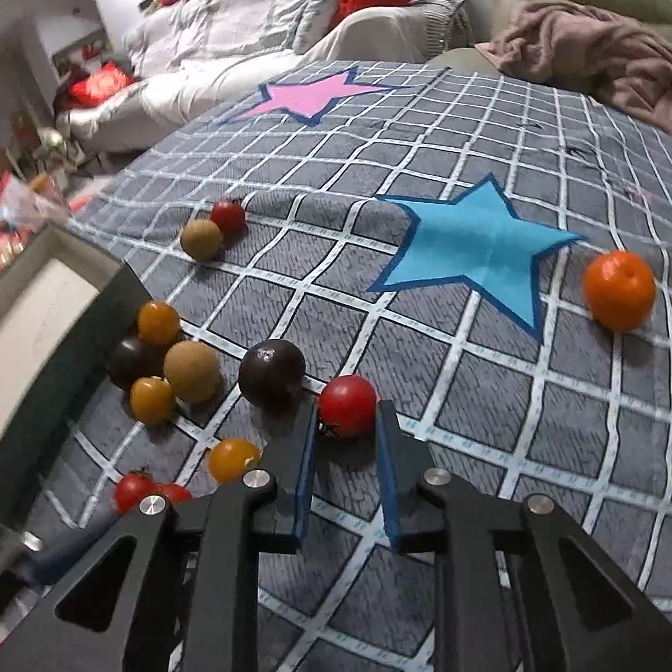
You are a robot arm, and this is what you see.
With the cloth seen at (520, 448) as the goal, is the required motion of the red tomato seen at (347, 404) to the left or to the right in the image?
[A] left
[B] right
Answer: B
With fingers that open to 0.4 in, is the red tomato seen at (347, 404) narrow enough for the gripper to close around it?
[A] No
[B] Yes
Answer: A
